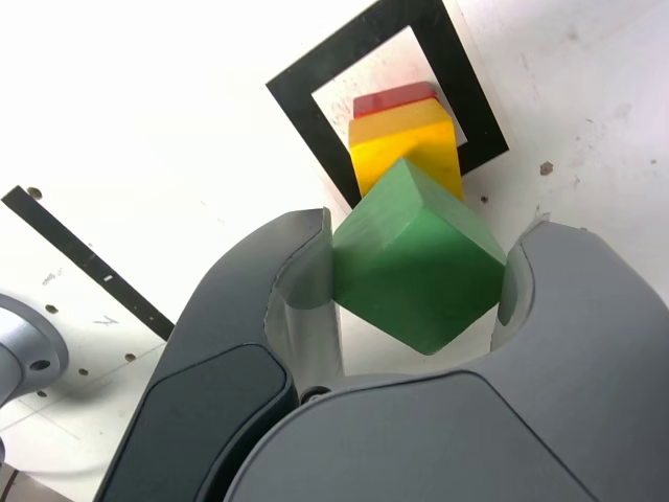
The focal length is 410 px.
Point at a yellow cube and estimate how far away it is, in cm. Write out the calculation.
Position in the image: (416, 131)
Edge pixels: (352, 161), (456, 147)
Size in pixels = sqrt((456 - 352)**2 + (161 - 147)**2) = 105 px
Actual size ~ 4.0 cm
Distance = focal length * actual size / size in pixels = 410 * 4.0 / 105 = 15.6 cm
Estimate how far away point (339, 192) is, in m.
0.253
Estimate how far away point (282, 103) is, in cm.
22.7
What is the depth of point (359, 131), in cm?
17.3
